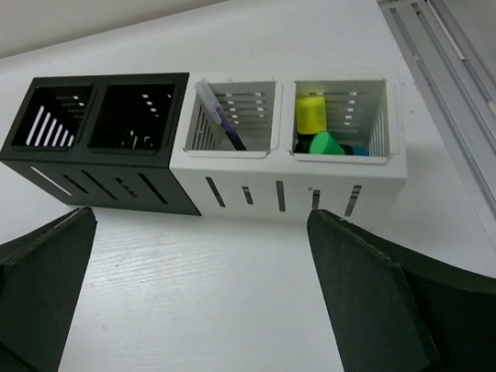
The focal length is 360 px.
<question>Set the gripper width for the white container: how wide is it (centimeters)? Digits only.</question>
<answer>18.3</answer>
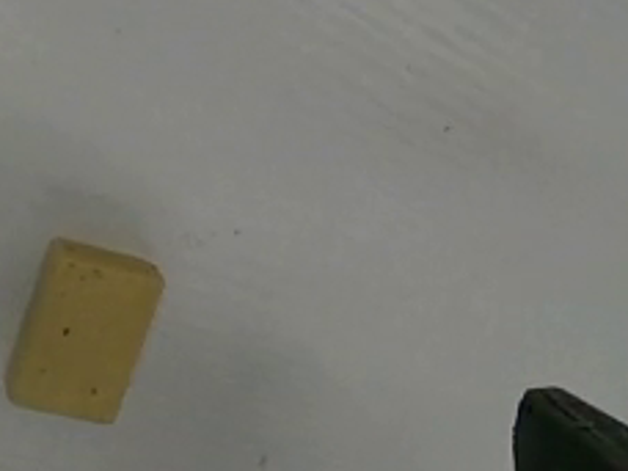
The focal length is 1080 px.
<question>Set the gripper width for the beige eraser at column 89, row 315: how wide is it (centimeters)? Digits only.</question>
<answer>2.2</answer>
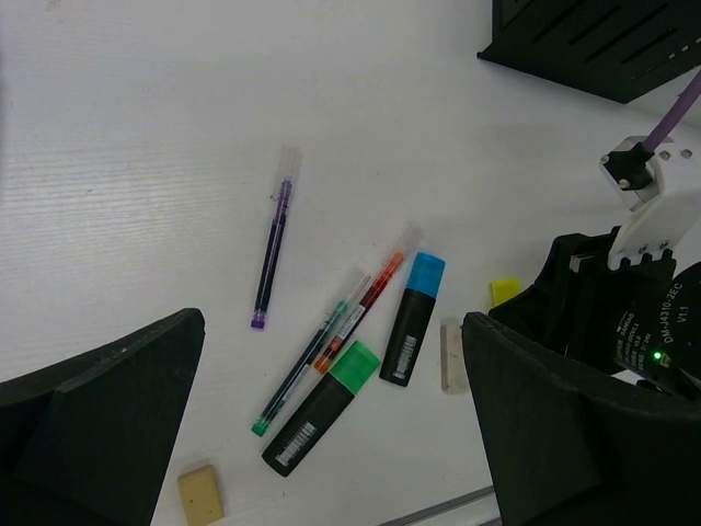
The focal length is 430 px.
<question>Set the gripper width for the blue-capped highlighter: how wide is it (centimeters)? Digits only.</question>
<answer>2.5</answer>
